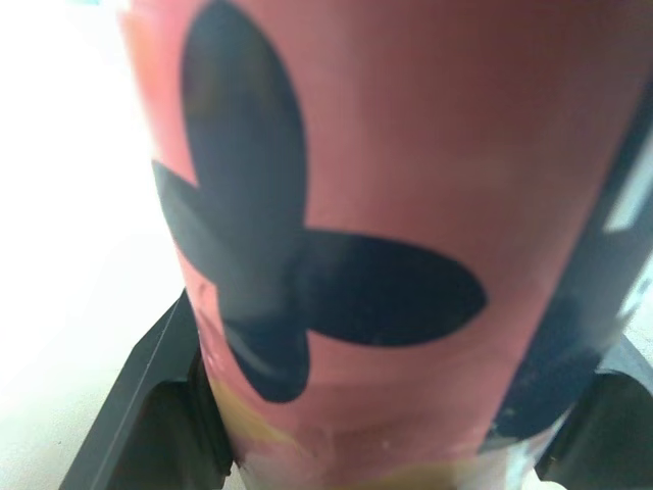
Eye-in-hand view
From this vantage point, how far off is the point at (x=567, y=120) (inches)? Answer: Roughly 1.5 inches.
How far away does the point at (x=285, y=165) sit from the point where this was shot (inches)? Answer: Estimated at 1.7 inches.
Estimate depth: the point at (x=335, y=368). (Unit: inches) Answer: 2.1 inches or so.
